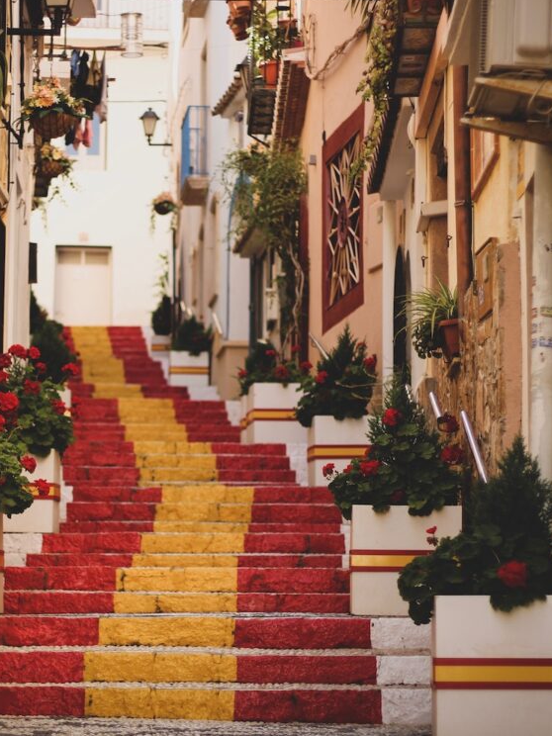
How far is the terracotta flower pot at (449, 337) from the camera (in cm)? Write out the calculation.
Edge pixels: (448, 319), (451, 360)
Physical size ≈ 27.0 cm
Size in the image = √((451 − 448)² + (360 − 319)²) = 41 px
Focal length ≈ 1660 px
Distance from the camera = focal length × physical size / size in the image = 1660 × 27.0 / 41 = 1093.2 cm
